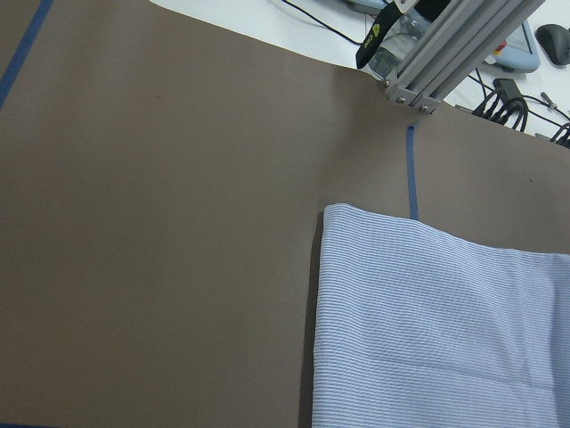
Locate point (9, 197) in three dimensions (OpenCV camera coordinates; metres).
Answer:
(-0.206, -0.014, 0.308)

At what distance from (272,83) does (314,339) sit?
0.875ft

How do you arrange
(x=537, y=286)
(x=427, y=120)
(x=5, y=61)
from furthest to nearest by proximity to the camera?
(x=427, y=120), (x=537, y=286), (x=5, y=61)

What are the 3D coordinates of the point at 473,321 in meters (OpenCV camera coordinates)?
(0.180, 0.100, 0.396)

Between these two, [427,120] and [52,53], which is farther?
[427,120]

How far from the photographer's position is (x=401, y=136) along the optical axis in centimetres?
47.8

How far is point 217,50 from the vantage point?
436mm

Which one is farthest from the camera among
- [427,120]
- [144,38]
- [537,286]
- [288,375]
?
[427,120]

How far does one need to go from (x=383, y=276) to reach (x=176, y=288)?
19.0 cm

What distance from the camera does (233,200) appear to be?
1.217ft

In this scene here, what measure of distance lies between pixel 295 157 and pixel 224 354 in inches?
7.85

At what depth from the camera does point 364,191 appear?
1.404 feet

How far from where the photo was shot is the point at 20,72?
351mm

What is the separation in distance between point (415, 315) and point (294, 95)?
0.838ft

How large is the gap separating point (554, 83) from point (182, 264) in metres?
0.877

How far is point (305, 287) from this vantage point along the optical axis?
362 mm

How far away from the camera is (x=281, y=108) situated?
1.424ft

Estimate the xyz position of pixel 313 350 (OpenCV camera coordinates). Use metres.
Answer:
(0.023, 0.110, 0.340)

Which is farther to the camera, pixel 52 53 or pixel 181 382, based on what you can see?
pixel 52 53

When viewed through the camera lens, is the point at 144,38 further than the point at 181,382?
Yes

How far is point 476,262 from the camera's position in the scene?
427 mm

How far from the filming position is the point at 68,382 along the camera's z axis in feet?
0.897

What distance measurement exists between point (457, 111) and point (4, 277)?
0.516 metres
